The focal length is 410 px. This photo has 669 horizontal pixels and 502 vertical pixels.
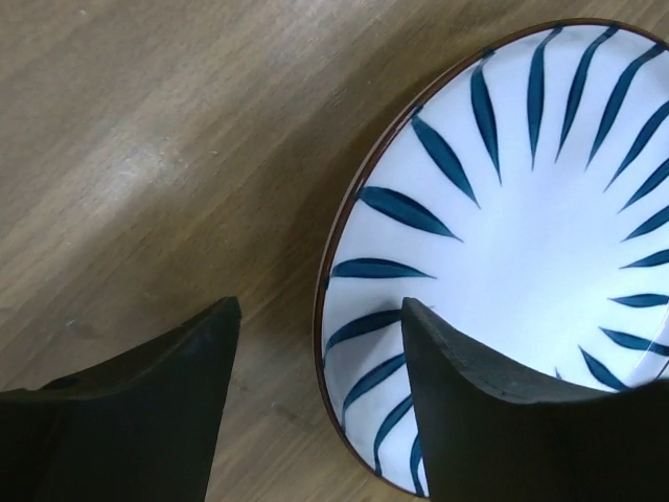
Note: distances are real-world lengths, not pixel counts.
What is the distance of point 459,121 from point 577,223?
80mm

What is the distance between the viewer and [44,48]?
0.419 feet

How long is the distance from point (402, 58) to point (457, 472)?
143 mm

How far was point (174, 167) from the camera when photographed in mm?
146

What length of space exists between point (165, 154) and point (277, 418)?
120 millimetres

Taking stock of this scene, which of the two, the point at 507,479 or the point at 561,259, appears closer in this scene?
the point at 507,479

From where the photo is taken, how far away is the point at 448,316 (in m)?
0.169

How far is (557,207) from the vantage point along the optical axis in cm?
17.2

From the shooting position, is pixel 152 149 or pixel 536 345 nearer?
pixel 152 149

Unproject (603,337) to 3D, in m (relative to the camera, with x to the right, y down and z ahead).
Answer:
(0.134, 0.041, 0.203)

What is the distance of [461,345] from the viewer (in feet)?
0.322

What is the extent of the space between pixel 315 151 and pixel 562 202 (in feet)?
0.349

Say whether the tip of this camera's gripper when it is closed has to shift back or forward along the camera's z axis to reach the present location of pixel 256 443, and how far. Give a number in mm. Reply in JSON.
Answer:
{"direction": "forward", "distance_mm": 34}

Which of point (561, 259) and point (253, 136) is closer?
point (253, 136)

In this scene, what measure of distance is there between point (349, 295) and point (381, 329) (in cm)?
2.2

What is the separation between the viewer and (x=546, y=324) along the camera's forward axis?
7.47 inches

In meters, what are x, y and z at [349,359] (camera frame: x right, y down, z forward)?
(0.005, 0.039, 0.154)

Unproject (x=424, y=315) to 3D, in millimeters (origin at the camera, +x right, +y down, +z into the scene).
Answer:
(27, 18, 124)

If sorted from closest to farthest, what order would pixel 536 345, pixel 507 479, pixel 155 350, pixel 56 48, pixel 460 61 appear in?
pixel 507 479 → pixel 155 350 → pixel 56 48 → pixel 460 61 → pixel 536 345

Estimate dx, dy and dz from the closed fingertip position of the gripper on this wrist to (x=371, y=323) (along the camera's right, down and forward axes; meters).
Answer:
(0.019, 0.007, 0.006)

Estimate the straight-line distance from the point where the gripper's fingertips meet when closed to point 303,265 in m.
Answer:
0.026

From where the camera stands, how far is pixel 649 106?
0.167 metres

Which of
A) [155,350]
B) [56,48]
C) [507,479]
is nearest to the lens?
[507,479]

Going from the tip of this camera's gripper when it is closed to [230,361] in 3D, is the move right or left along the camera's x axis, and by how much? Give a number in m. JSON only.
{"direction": "left", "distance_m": 0.030}

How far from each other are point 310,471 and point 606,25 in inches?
8.58

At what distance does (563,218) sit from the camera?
175mm

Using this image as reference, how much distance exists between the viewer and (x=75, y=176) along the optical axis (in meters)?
0.138
